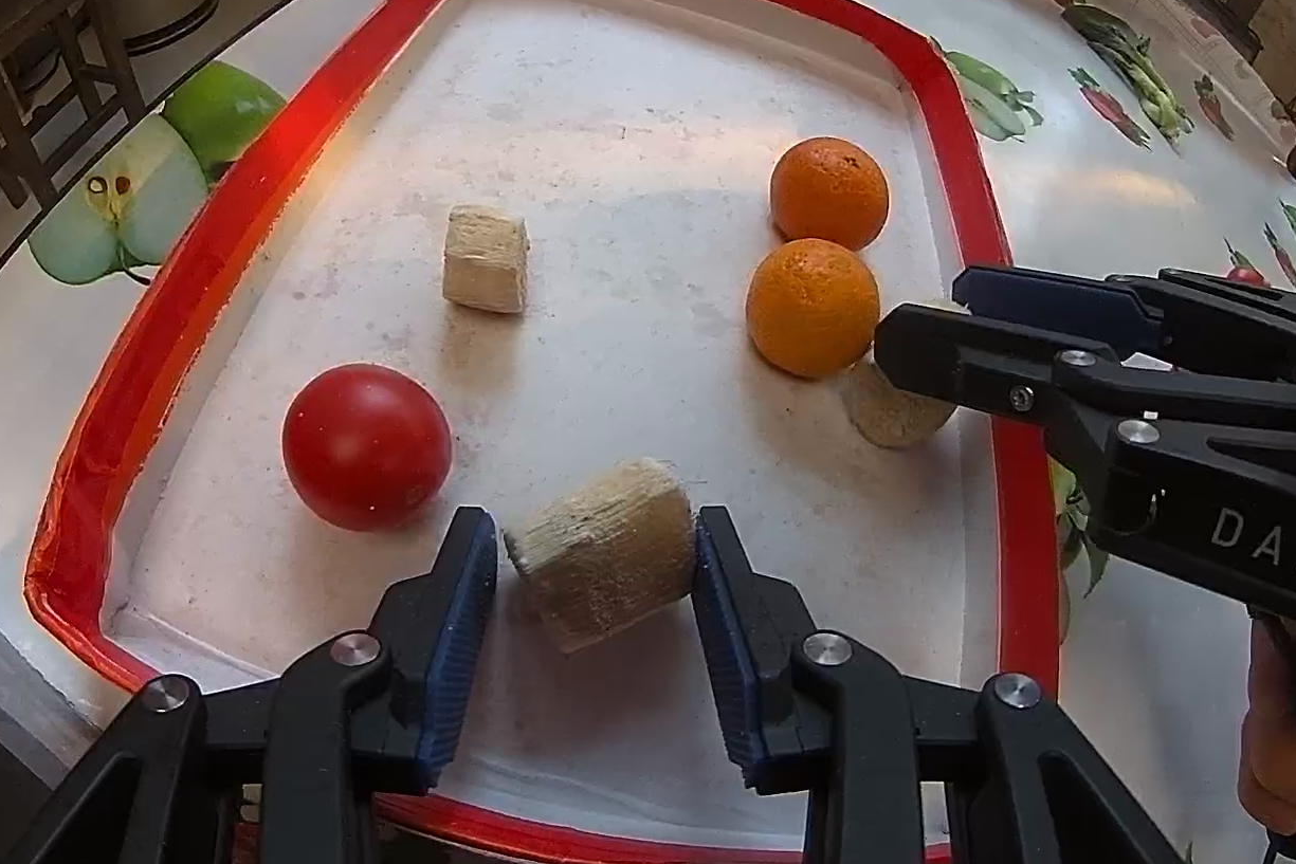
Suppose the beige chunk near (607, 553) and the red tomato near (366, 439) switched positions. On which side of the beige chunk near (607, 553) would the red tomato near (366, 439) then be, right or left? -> Right
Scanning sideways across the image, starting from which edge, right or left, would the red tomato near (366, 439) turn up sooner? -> Left
